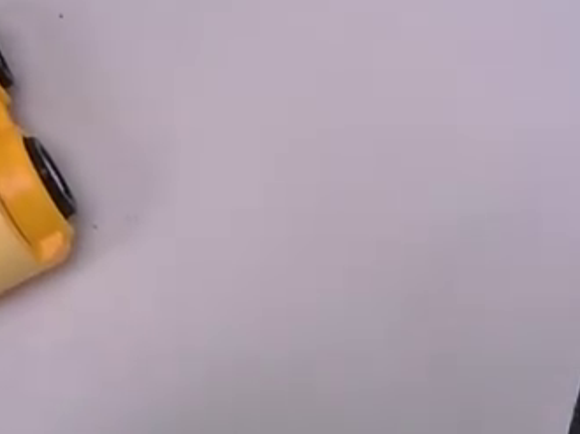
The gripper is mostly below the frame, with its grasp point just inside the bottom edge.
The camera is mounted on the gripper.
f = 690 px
Prompt: How far is the black wheel at (46, 169) from me, looking through this camera?
[A] 59.0 centimetres
[B] 103.9 centimetres
[C] 19.0 centimetres
[D] 33.5 centimetres
Response: C

Prompt: Determine the left-right offset of the black wheel at (46, 169) from the fingertips.
[A] left 5.3 centimetres
[B] right 5.3 centimetres
Response: A

